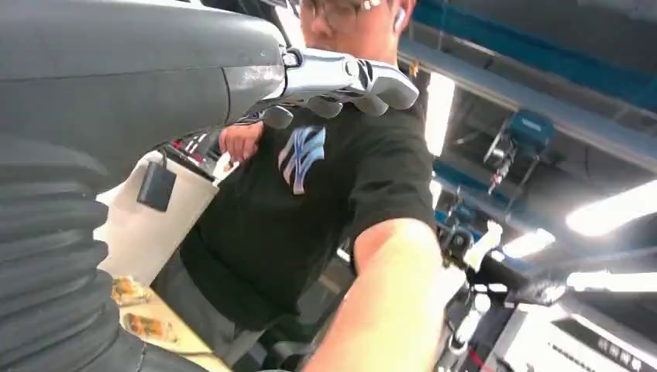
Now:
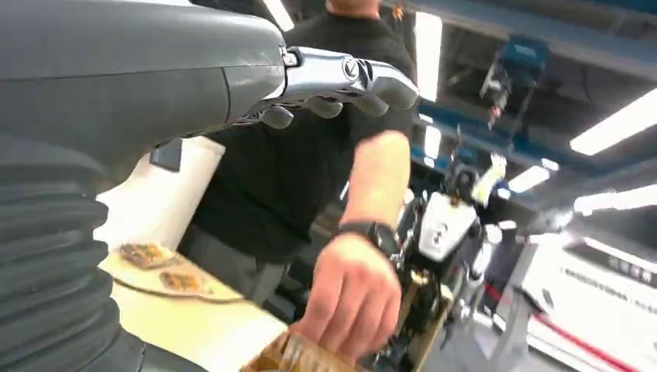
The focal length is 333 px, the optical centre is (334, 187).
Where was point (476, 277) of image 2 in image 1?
[459, 345]
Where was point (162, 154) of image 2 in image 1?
[151, 192]
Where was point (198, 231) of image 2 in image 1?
[177, 267]
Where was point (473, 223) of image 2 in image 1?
[462, 287]
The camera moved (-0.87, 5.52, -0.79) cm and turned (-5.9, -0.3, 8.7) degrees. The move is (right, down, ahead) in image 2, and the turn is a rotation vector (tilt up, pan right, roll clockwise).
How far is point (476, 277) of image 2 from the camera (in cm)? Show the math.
In image 1: (459, 345)
Lens distortion: small
With the camera's turn undone = (459, 345) rotated by (5.9, 0.3, -8.7) degrees = (475, 286)
Shift in y = 286 - 277 = 9 px, too small to triangulate
Estimated depth: about 206.1 cm
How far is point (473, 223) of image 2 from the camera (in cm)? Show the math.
In image 1: (462, 287)
Lens distortion: small
With the camera's turn undone = (462, 287) rotated by (5.9, 0.3, -8.7) degrees = (472, 231)
Shift in y = 231 - 223 = 8 px, too small to triangulate
Estimated depth: about 210.4 cm
